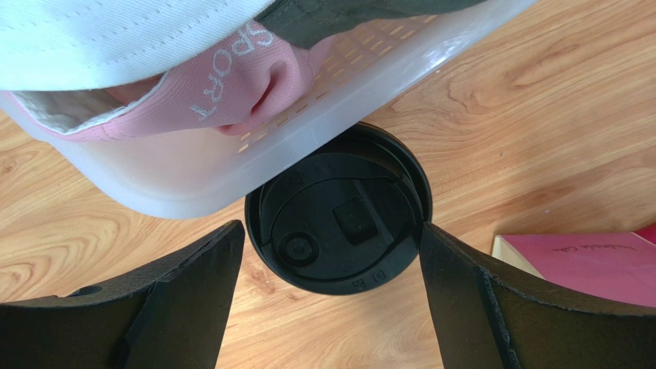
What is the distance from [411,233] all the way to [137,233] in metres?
0.22

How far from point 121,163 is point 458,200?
0.22 m

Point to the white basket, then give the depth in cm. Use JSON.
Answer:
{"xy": [231, 165], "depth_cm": 13.7}

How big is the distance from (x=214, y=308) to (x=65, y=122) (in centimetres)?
8.4

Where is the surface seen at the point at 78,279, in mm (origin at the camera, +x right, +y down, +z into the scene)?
(-213, 76, 275)

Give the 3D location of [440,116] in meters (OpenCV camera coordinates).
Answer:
(0.076, -0.050, 0.234)

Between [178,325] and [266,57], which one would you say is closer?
[178,325]

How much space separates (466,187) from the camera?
0.25 m

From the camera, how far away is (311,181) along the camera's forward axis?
0.14m

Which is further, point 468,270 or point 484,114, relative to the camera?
point 484,114

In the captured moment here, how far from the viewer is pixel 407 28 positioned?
12.3cm

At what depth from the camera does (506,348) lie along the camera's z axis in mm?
73

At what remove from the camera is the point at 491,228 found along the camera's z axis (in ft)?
0.87

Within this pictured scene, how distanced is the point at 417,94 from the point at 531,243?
14.5 centimetres

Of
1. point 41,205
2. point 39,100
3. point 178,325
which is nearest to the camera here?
point 178,325

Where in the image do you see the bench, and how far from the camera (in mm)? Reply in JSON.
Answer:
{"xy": [539, 138], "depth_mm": 240}

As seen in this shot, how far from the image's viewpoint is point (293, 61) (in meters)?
0.12

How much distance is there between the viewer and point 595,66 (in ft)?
0.73

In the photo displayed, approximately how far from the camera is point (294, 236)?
0.487ft
